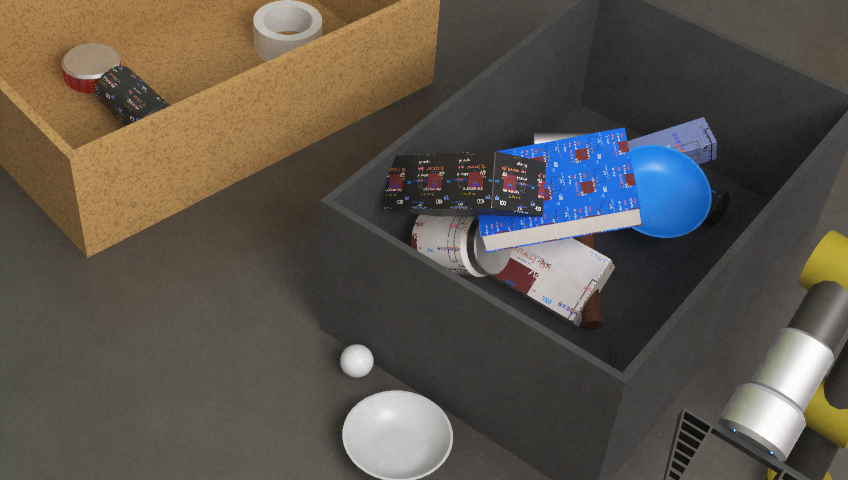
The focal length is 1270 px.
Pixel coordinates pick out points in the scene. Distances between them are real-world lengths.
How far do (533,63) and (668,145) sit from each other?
0.702ft

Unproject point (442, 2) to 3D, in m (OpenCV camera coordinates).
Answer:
(0.030, -0.391, 2.088)

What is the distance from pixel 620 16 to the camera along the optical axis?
5.837 ft

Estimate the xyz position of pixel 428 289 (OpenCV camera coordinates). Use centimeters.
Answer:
(0.5, 5.4, 138.8)

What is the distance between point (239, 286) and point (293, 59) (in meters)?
0.313

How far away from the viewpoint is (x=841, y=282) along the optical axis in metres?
1.072

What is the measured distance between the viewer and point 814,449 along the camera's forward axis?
1.356 metres

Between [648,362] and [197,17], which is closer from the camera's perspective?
[648,362]

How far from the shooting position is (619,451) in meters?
1.408

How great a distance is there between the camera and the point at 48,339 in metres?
1.540

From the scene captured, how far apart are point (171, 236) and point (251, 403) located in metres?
0.298

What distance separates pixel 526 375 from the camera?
1363mm

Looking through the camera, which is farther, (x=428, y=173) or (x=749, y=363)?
(x=749, y=363)

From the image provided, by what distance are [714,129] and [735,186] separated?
90mm

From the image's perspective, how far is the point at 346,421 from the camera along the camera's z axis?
4.742 feet

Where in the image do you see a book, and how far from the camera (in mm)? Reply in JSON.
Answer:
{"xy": [573, 192], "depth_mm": 1485}

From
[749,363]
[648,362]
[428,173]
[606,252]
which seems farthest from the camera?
[606,252]

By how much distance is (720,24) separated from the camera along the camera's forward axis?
2.094 meters
